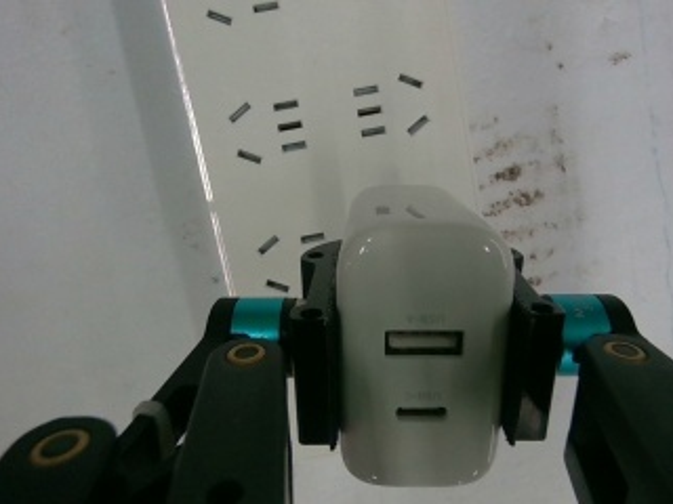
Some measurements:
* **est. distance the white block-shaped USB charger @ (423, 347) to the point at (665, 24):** 17.5 centimetres
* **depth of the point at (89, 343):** 18.3 centimetres
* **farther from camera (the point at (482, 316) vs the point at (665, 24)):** the point at (665, 24)
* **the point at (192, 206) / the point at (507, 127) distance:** 12.4 centimetres
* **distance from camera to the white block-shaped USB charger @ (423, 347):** 7.9 centimetres
